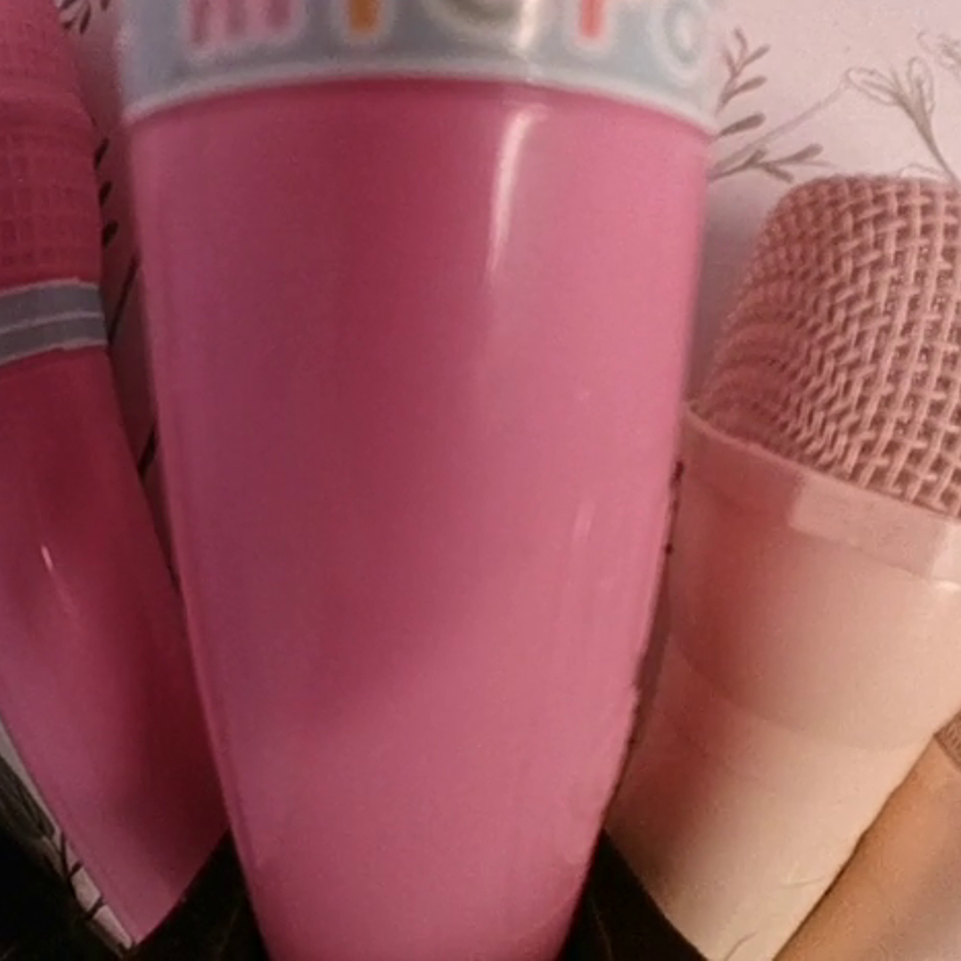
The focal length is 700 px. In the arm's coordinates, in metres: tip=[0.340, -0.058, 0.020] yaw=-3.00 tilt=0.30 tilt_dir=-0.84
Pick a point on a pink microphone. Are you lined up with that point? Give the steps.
Pink microphone: pixel (420, 190)
Spot straight below the gripper: (432, 744)
Offset right in the picture ~ 0.008 m
Offset up in the picture ~ 0.078 m
Picture right, in the arm's axes = (cos(yaw), sin(yaw)) = (cos(-3.00), sin(-3.00)) = (-0.990, -0.141)
Picture up, in the arm's axes = (-sin(yaw), cos(yaw)) = (0.141, -0.990)
Move = offset right * picture right + offset up * picture up = 0.008 * (-0.990, -0.141) + 0.078 * (0.141, -0.990) = (0.003, -0.078) m
Target = tip + move = (0.340, -0.058) + (0.003, -0.078) = (0.343, -0.136) m
Length of the move = sqrt(0.003**2 + (-0.078)**2) = 0.078 m
Lined up (within 0.02 m)? 0.078 >= 0.02, so no
